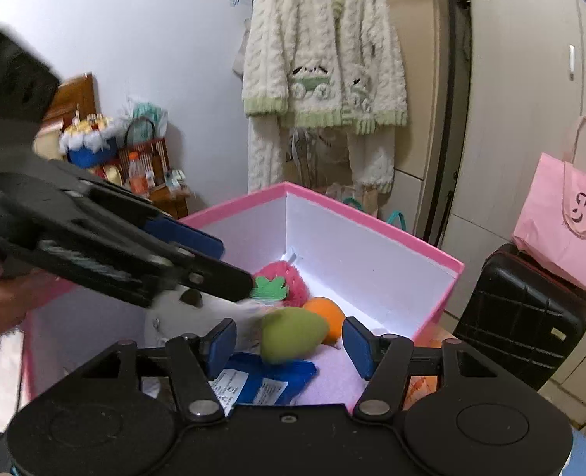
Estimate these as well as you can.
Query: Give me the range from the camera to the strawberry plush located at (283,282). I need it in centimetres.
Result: The depth is 27.8 centimetres.
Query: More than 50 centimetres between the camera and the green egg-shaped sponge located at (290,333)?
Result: no
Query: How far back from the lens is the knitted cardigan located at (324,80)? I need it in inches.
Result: The depth is 29.4 inches.
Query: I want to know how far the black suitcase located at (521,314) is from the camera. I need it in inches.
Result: I'd say 20.8 inches.
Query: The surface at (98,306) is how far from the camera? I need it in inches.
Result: I'd say 7.9 inches.
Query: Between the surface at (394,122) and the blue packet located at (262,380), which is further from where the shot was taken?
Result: The surface at (394,122), I'd say.
